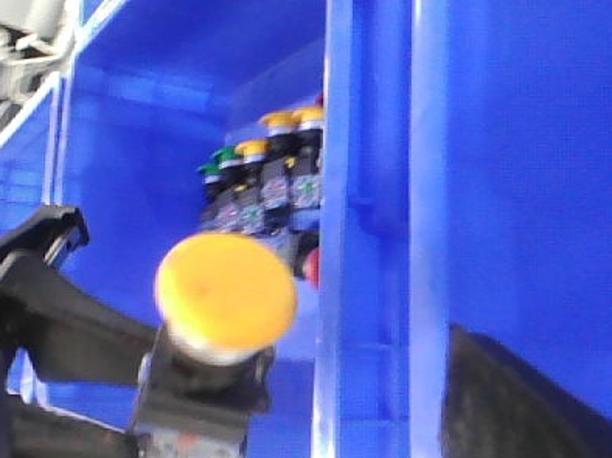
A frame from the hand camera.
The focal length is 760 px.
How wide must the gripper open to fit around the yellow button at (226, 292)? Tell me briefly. The true width of the yellow button at (226, 292) is 3.6 centimeters.
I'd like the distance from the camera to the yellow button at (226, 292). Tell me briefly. Along the camera's viewing axis, the yellow button at (226, 292) is 18.9 centimeters out.
